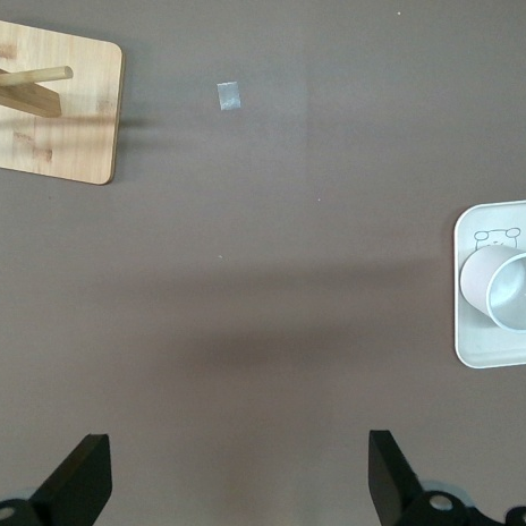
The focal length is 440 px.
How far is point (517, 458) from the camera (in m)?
0.629
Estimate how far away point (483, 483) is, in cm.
63.7
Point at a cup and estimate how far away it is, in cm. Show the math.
Position in the image: (519, 288)
Edge pixels: (511, 331), (518, 249)
Size in pixels = sqrt((518 - 511)^2 + (331 - 249)^2) = 82 px
Real size ≈ 9.9 cm
Depth = focal length * real size / size in pixels = 440 * 9.9 / 82 = 53.1 cm
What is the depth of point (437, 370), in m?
0.597
